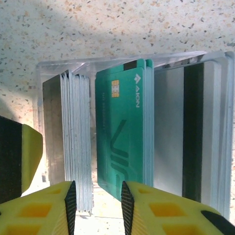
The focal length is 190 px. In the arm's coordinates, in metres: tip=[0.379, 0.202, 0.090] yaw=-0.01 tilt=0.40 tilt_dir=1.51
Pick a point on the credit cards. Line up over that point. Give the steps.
Credit cards: pixel (122, 137)
Going straight down, the gripper lands at: (97, 161)
Error right in the picture ≈ 0.015 m
Error up in the picture ≈ 0.021 m
Picture right, in the arm's axes = (cos(yaw), sin(yaw)) = (cos(-0.01), sin(-0.01)) = (1.000, -0.010)
Picture up, in the arm's axes = (-sin(yaw), cos(yaw)) = (0.010, 1.000)
Move = error right × picture right + error up × picture up = 0.015 × (1.000, -0.010) + 0.021 × (0.010, 1.000) = (0.015, 0.021) m
Goal = tip + move = (0.379, 0.202) + (0.015, 0.021) = (0.394, 0.223) m
Distance to move = √(0.015² + 0.021²) = 0.026 m
Lined up to begin with (within 0.02 m)? 0.026 ≥ 0.02, so no
